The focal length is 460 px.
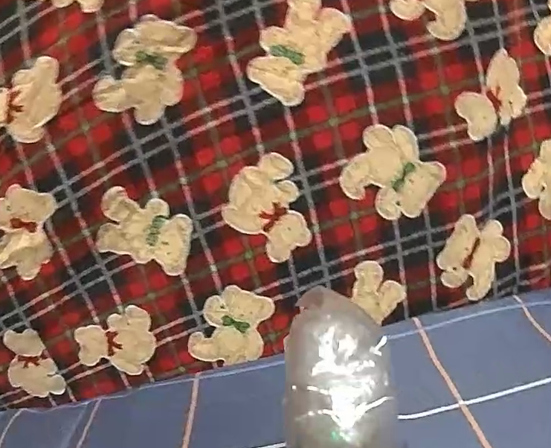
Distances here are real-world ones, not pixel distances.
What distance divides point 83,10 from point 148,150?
0.390 feet

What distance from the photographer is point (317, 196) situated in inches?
13.06

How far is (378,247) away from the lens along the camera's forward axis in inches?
13.43

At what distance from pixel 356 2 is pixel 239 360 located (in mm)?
291

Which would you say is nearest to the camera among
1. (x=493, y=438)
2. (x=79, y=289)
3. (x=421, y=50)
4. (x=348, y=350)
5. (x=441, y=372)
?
(x=348, y=350)

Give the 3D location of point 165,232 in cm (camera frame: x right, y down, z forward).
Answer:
(-8.1, 0.4, 33.2)

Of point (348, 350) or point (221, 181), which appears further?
point (221, 181)

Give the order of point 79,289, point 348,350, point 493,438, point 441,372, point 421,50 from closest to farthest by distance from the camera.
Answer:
point 348,350
point 493,438
point 441,372
point 421,50
point 79,289

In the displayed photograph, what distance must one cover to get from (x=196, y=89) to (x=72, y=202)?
0.118 m

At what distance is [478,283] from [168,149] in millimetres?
263

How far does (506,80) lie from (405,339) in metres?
0.217

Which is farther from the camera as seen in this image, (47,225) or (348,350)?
(47,225)

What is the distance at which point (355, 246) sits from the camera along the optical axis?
1.120 feet

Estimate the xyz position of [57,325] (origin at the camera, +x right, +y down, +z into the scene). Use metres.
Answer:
(-0.181, 0.072, 0.341)

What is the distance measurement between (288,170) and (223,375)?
0.534 ft

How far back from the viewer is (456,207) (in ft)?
1.085

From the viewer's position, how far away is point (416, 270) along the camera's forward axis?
0.346 metres

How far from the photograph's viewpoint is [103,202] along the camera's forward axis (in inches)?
12.51

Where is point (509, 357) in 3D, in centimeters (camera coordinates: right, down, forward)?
(16.0, 8.6, 27.3)

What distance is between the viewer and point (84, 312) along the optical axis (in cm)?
34.1

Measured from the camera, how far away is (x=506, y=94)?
30.9 centimetres

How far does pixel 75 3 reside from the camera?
10.89 inches
